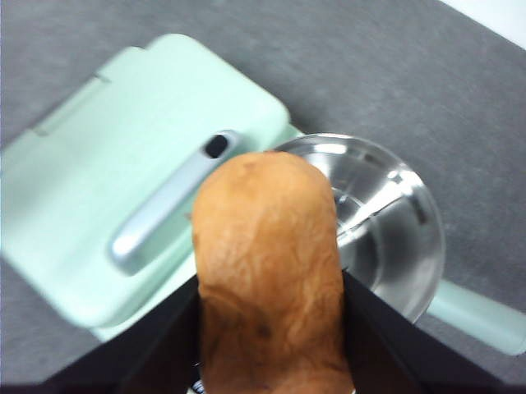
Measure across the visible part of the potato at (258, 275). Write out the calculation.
Physical span ≈ 3.9 cm
Opposite edges: (198, 280), (341, 270)
Apparent span = √((341 - 198)² + (280 - 270)²) = 143 px
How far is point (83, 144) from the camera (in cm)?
32.7
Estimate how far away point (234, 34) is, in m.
0.483
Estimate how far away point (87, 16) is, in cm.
48.3
